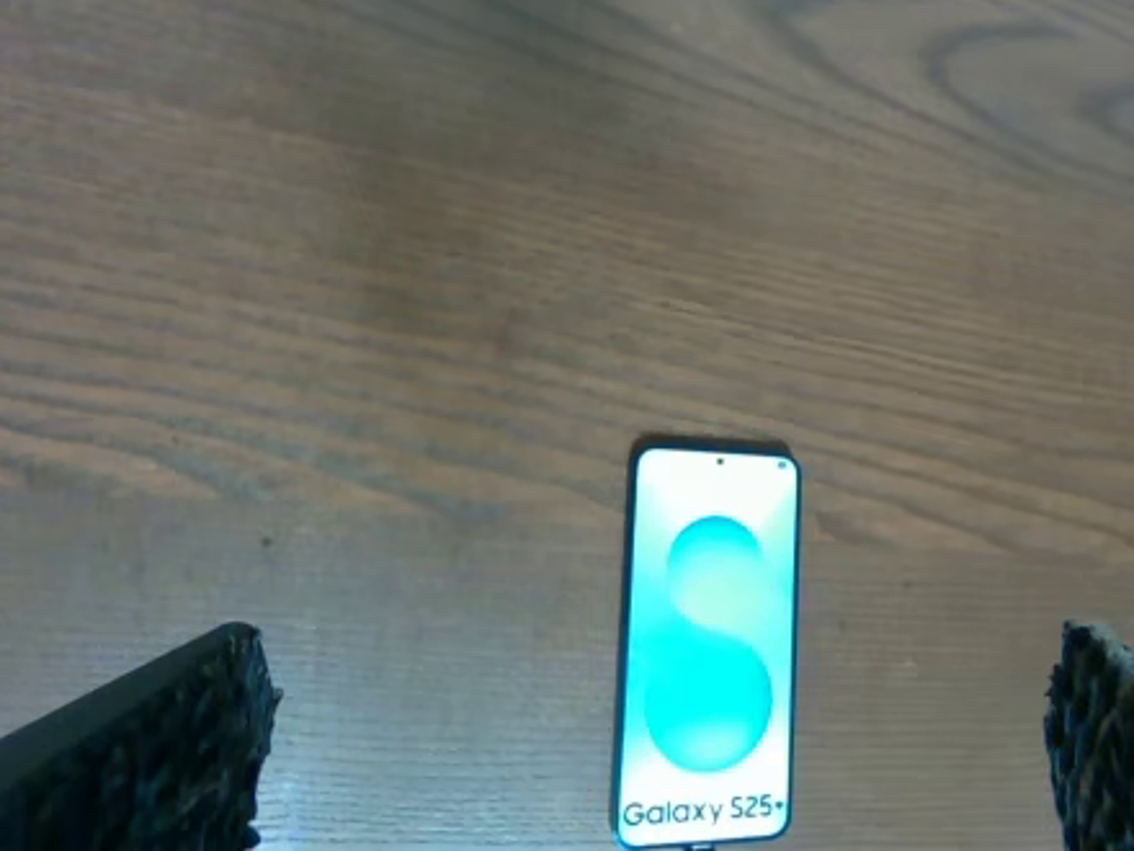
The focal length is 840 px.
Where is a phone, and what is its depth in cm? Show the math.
Pixel: (712, 511)
Opposite edges: (621, 640), (794, 648)
Size in pixels = √((794 - 621)² + (648 - 640)²) = 173 px
Physical size ≈ 7.4 cm
Depth = focal length × physical size / size in pixels = 840 × 7.4 / 173 = 35.9 cm
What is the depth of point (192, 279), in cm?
30.2
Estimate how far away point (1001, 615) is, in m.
0.398
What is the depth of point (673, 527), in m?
0.343
